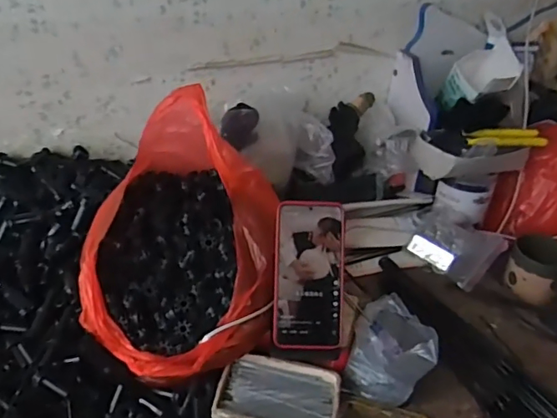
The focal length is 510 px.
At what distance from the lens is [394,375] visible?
575mm

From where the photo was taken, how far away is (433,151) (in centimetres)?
83.0

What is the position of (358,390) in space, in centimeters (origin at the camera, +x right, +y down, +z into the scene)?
(9.2, 20.8, 58.1)

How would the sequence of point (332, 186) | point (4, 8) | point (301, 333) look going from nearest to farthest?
point (301, 333), point (4, 8), point (332, 186)

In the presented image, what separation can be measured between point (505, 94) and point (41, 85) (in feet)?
2.573

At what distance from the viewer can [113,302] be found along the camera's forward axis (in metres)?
0.545

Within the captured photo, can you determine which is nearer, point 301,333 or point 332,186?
point 301,333

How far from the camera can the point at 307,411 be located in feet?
1.760

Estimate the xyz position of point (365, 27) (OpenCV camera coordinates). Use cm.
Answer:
(14.9, -31.3, 87.2)

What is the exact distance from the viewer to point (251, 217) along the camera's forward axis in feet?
2.007

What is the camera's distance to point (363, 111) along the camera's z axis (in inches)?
34.60

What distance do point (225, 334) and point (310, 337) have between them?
0.313ft

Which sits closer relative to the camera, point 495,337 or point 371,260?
point 495,337

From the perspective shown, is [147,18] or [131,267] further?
[147,18]

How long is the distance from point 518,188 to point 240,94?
0.511m

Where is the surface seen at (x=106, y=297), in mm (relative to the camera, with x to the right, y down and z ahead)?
(-185, 95, 546)

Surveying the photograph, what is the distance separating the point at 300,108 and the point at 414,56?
0.737ft

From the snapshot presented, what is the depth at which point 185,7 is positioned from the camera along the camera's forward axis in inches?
29.36

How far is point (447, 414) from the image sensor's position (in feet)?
1.908

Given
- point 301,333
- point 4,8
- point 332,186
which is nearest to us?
point 301,333

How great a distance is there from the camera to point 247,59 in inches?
32.49

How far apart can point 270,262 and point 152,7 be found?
0.415 meters

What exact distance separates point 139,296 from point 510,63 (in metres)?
0.718
